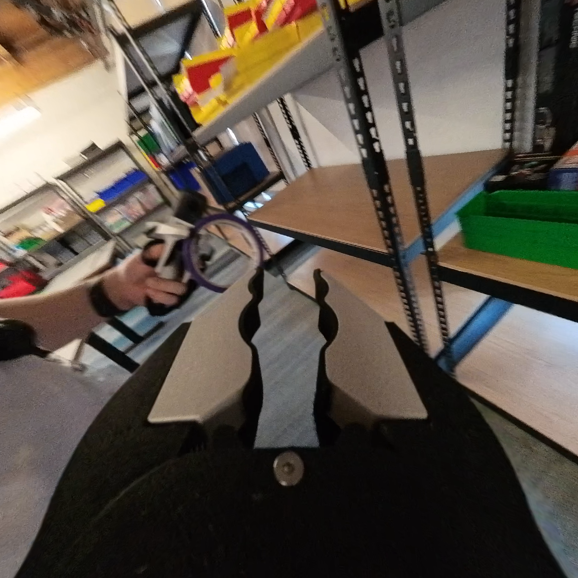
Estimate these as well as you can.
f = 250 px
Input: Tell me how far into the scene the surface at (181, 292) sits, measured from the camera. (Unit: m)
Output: Seen from the camera, the surface at (181, 292) lies at a depth of 0.374 m.
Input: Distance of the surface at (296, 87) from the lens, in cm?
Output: Along the camera's viewing axis, the surface at (296, 87) is 147.3 cm out.
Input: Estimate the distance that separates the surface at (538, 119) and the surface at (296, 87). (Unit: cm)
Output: The distance separating the surface at (538, 119) and the surface at (296, 87) is roughly 130.1 cm.
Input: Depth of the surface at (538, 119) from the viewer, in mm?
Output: The depth of the surface at (538, 119) is 564 mm.
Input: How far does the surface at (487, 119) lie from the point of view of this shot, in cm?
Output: Seen from the camera, the surface at (487, 119) lies at a depth of 86.2 cm.
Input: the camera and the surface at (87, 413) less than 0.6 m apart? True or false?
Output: true
